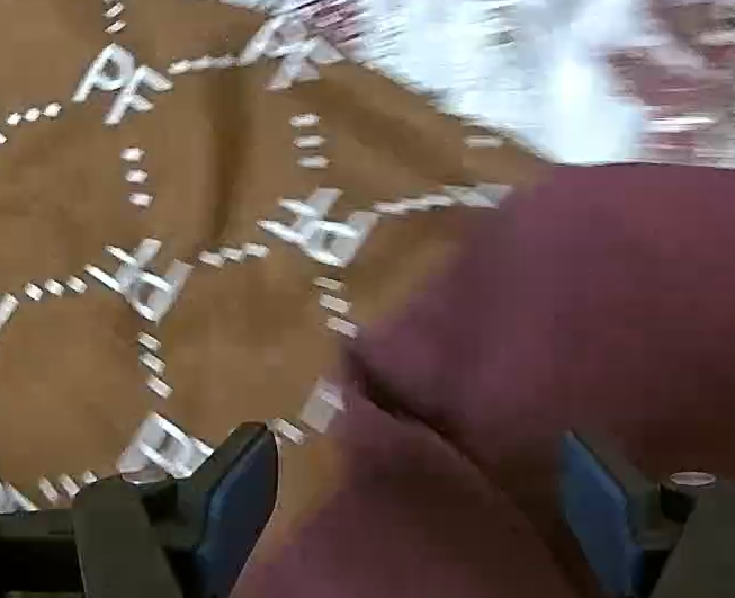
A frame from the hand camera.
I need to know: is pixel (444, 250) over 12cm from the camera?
yes
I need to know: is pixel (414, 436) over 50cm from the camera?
no
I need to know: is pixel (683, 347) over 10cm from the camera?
yes
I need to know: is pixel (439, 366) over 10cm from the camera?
yes
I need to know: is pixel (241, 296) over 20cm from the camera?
yes
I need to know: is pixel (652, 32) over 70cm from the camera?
no
